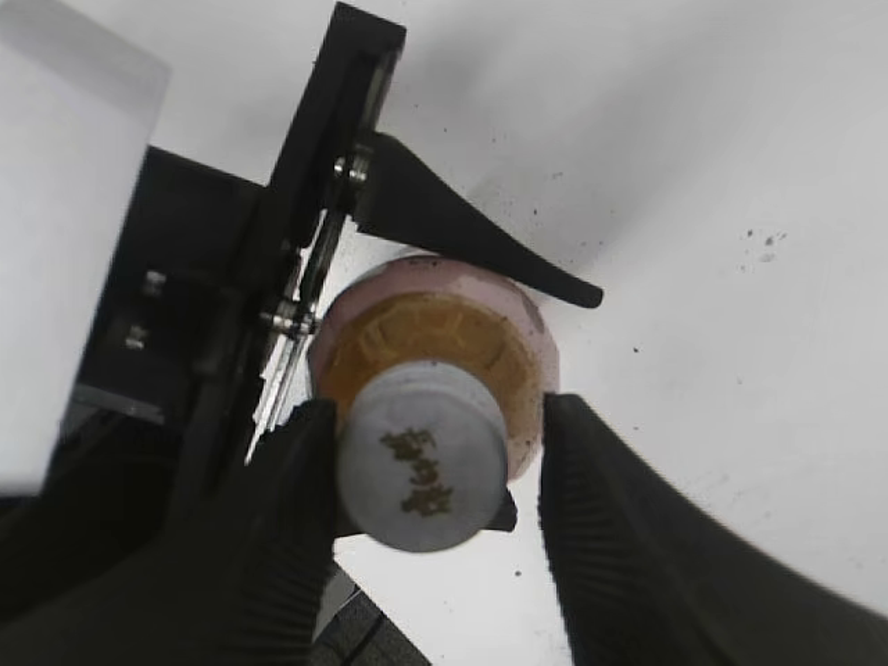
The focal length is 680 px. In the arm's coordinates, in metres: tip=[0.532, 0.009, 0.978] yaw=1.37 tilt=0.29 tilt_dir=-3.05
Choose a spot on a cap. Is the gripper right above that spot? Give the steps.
Cap: pixel (419, 473)
Going straight down, the gripper lands at: (441, 450)
Error right in the picture ≈ -0.003 m
Error up in the picture ≈ -0.001 m
Picture right, in the arm's axes = (cos(yaw), sin(yaw)) = (cos(1.37), sin(1.37)) = (0.199, 0.980)
Picture up, in the arm's axes = (-sin(yaw), cos(yaw)) = (-0.980, 0.199)
Move = error right × picture right + error up × picture up = -0.003 × (0.199, 0.980) + (-0.001) × (-0.980, 0.199) = (0.000, -0.003) m
New position = tip + move = (0.532, 0.009) + (0.000, -0.003) = (0.532, 0.006) m
Length of the move = √(0.000² + (-0.003)²) = 0.003 m
Lined up (within 0.02 m)? 0.003 < 0.02, so yes
